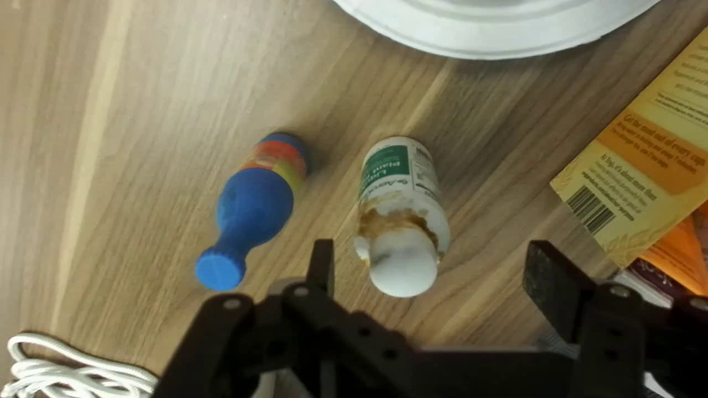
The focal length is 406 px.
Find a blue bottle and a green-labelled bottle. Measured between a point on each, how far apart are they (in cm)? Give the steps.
Blue bottle: at (254, 208), depth ≈ 17.0 cm
Green-labelled bottle: at (402, 212), depth ≈ 16.6 cm
Offset in the image plane ≈ 6.1 cm
Depth offset = 17.0 - 16.6 = 0.4 cm
Distance = sqrt(offset in the image plane^2 + depth offset^2) = sqrt(6.1^2 + 0.4^2) = 6.1 cm
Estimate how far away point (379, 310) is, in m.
0.297
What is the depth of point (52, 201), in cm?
26.9
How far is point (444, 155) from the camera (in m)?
0.234
